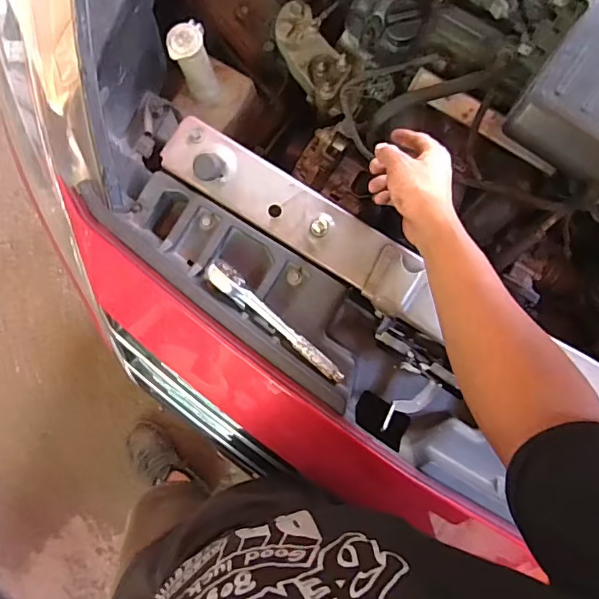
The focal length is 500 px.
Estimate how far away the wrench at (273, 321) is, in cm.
56.4
